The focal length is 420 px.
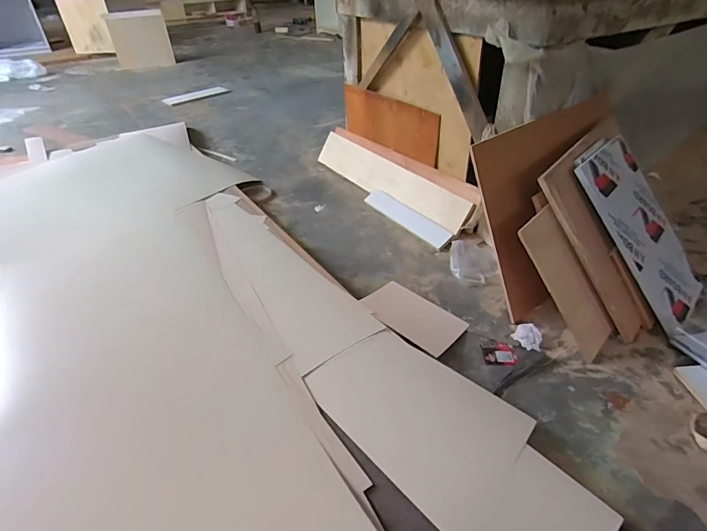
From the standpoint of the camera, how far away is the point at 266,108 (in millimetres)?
2699

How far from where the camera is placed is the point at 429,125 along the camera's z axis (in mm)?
1572

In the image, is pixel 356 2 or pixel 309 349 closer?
pixel 309 349

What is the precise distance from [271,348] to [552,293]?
2.388ft

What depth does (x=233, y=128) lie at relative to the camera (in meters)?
2.407

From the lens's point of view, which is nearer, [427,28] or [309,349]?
[309,349]

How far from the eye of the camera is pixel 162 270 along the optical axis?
4.244ft

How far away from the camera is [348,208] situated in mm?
1777

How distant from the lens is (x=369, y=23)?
1.627m

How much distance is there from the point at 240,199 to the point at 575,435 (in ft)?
4.538

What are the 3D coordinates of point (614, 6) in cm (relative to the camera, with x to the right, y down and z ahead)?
(74.5, -73.6, 117.3)

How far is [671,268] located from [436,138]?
0.869m

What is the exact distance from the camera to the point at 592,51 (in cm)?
121.3

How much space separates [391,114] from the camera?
171.0cm

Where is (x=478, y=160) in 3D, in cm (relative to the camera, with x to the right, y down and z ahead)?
(33.0, -27.7, 109.1)

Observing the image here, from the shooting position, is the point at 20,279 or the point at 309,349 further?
the point at 20,279

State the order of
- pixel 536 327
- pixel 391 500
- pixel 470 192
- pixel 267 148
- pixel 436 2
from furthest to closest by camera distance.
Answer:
pixel 267 148
pixel 470 192
pixel 436 2
pixel 536 327
pixel 391 500

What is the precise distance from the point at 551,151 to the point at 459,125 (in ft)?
1.293

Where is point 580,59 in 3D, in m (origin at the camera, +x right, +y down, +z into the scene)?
(0.658, -0.597, 1.196)

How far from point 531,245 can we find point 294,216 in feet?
3.225

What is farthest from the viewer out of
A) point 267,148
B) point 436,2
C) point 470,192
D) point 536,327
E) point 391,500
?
point 267,148

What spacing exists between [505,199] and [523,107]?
32.2 cm

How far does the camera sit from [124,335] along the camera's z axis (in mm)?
1048
